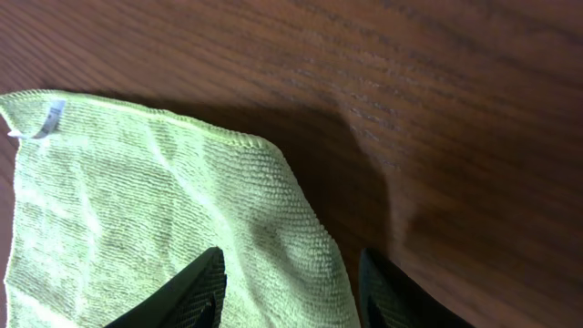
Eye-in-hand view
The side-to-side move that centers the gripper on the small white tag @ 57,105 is 146 mm left.
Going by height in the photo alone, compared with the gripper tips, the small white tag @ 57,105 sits higher.
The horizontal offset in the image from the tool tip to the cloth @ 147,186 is 78 mm left.
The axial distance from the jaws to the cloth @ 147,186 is 70 mm.
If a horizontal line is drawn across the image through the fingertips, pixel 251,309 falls below it.
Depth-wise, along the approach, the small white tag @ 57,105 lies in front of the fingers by 110 mm.
